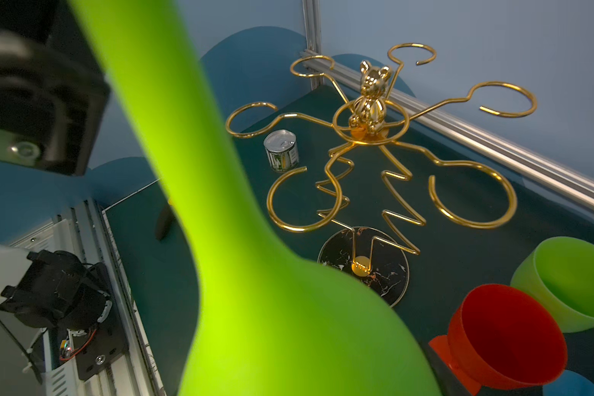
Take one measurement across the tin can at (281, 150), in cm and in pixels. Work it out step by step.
True size ≈ 7.0 cm
Opposite edges: (266, 154), (296, 147)
Size in the image = sqrt((296 - 266)^2 + (154 - 147)^2) = 31 px
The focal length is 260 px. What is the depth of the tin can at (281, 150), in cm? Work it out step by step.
Depth = focal length * true size / size in the image = 260 * 7.0 / 31 = 58.7 cm
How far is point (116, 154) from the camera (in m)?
0.635
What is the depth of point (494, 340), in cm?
28.5
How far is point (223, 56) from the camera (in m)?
0.660
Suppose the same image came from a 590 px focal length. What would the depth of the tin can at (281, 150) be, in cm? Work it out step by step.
Depth = focal length * true size / size in the image = 590 * 7.0 / 31 = 133.2 cm
